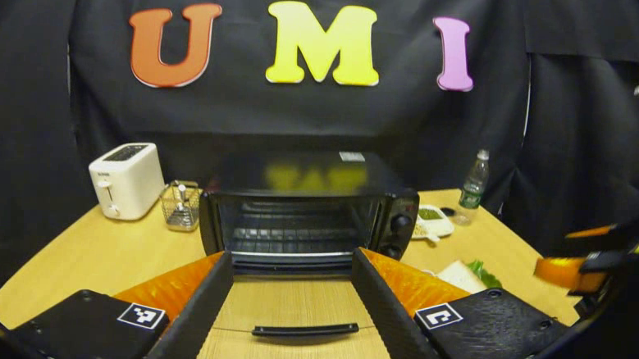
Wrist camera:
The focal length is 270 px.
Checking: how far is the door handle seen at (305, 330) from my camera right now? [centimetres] About 34.9 centimetres.
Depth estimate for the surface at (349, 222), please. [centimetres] It's 57.7 centimetres away.
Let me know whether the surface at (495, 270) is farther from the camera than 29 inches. nope
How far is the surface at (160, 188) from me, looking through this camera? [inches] Depth: 26.6 inches.
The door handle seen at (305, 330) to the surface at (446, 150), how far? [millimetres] 840 millimetres or so.
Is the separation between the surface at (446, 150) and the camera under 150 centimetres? yep
